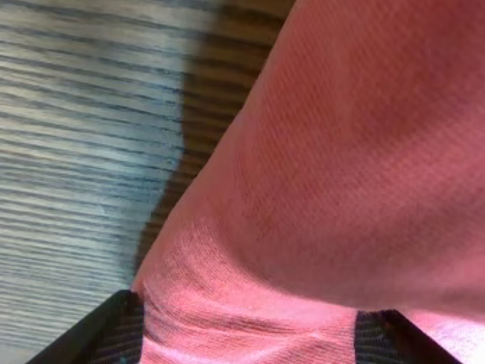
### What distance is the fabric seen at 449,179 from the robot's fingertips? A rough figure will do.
Looks like 5 centimetres.

